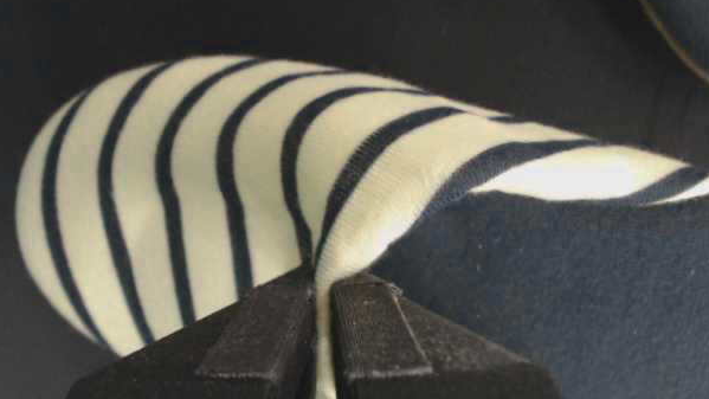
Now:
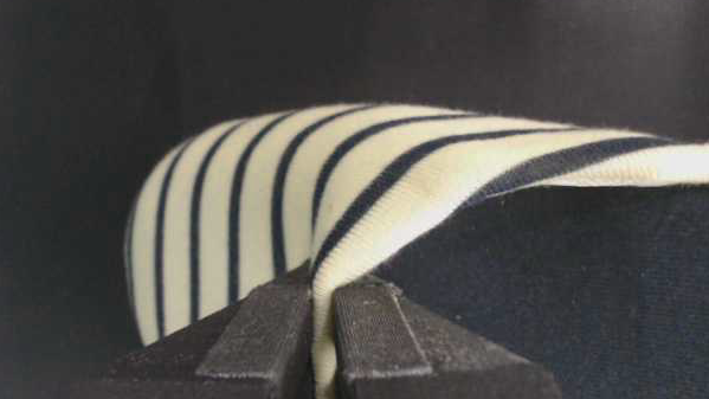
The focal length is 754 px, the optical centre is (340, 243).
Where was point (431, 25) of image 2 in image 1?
out of view
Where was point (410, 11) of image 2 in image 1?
out of view
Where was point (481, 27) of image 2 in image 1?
out of view
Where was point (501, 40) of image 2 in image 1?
out of view
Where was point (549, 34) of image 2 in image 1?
out of view
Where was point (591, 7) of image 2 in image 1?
out of view
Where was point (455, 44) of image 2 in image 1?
out of view
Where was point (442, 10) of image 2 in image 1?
out of view
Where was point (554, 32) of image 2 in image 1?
out of view
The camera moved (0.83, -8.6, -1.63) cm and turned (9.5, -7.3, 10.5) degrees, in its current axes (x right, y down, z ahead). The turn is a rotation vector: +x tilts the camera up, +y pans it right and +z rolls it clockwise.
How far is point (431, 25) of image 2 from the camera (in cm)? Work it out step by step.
Match in image 1: out of view, so can't triangulate
Estimated depth ~ 23.1 cm
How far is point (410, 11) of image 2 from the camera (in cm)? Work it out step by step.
Match in image 1: out of view, so can't triangulate
Estimated depth ~ 23.1 cm
